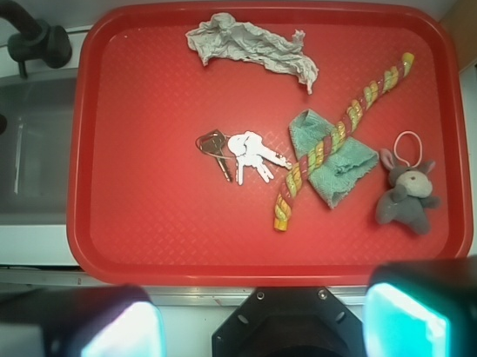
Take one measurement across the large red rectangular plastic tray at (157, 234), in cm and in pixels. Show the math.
True span: about 40.8 cm
Opposite edges: (72, 144), (465, 144)
Apparent span = 465 - 72 = 393 px
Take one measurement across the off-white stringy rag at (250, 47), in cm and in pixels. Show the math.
True span: about 14.1 cm
Opposite edges: (190, 31), (315, 65)
Apparent span = sqrt((315 - 190)^2 + (65 - 31)^2) = 130 px
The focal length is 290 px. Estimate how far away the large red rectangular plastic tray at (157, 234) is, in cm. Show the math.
Distance from the camera = focal length * true span / apparent span = 290 * 40.8 / 393 = 30.1 cm
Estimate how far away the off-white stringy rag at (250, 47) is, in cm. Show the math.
Distance from the camera = focal length * true span / apparent span = 290 * 14.1 / 130 = 31.5 cm
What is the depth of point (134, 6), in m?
0.306
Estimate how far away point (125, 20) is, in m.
0.306
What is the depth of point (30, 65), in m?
0.309
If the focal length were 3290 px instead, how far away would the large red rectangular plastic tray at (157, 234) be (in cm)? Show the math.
Distance from the camera = focal length * true span / apparent span = 3290 * 40.8 / 393 = 341.6 cm
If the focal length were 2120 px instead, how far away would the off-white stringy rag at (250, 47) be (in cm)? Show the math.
Distance from the camera = focal length * true span / apparent span = 2120 * 14.1 / 130 = 229.9 cm
